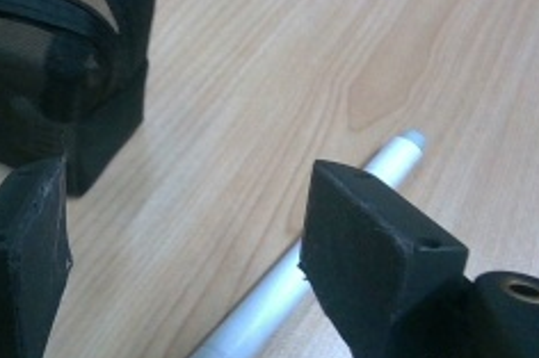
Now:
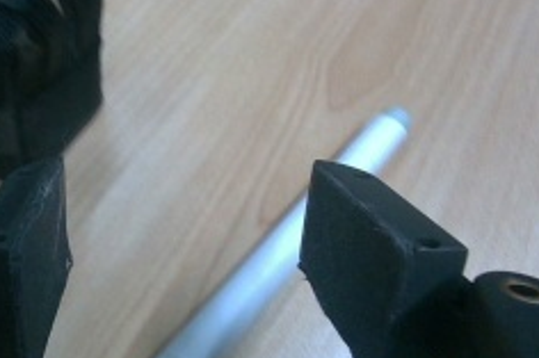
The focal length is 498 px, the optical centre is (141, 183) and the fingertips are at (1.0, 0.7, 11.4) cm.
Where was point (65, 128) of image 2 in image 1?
[113, 141]
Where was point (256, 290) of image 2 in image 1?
[287, 292]
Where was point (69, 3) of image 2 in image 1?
[127, 30]
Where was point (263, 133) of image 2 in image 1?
[290, 150]
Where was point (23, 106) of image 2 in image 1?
[85, 121]
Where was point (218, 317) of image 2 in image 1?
[252, 314]
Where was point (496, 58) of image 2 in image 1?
[503, 86]
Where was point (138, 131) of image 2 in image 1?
[175, 145]
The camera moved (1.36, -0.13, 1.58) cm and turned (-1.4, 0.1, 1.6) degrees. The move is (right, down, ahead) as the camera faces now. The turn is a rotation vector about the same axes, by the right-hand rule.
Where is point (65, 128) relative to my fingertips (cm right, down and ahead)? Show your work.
In image 1: (113, 141)
Lens distortion: small
Corrected for the turn = (113, 141) rotated by (1.4, -0.1, -1.6) degrees = (111, 130)
Shift in x = 111 - 65 = 46 px
Pixels from centre = 111 - 141 = -30 px
Depth = (focal length · move right - pixels from centre · move ahead) / shift = (498 · 1.36 - (-30) · 1.58) / 46 = (677.28 - (-47.4)) / 46 = 724.68 / 46 = 15.8 cm
Right of the camera = (x - centre x) · depth / focal length = (65 - 141) · 15.8 / 498 = -2.4 cm
Down from the camera = (y - centre y) · depth / focal length = (128 - 183) · 15.8 / 498 = -1.7 cm
From the fingertips = (right, down, depth) - fingertips = (-2.4, -1.7, 15.8) - (1.0, 0.7, 11.4) = (-3.4, -2.4, 4.4) cm
Would the fingertips close on that exact spot? no
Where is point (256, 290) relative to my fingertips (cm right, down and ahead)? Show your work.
In image 1: (287, 292)
Lens distortion: small
Corrected for the turn = (287, 292) rotated by (1.4, -0.1, -1.6) degrees = (288, 275)
Shift in x = 288 - 256 = 32 px
Pixels from centre = 288 - 141 = 147 px
Depth = (focal length · move right - pixels from centre · move ahead) / shift = (498 · 1.36 - 147 · 1.58) / 32 = (677.28 - 232.26) / 32 = 445.02 / 32 = 13.9 cm
Right of the camera = (x - centre x) · depth / focal length = (256 - 141) · 13.9 / 498 = 3.2 cm
Down from the camera = (y - centre y) · depth / focal length = (290 - 183) · 13.9 / 498 = 3.0 cm
From the fingertips = (right, down, depth) - fingertips = (3.2, 3.0, 13.9) - (1.0, 0.7, 11.4) = (2.2, 2.3, 2.5) cm
Would the fingertips close on that exact spot? no
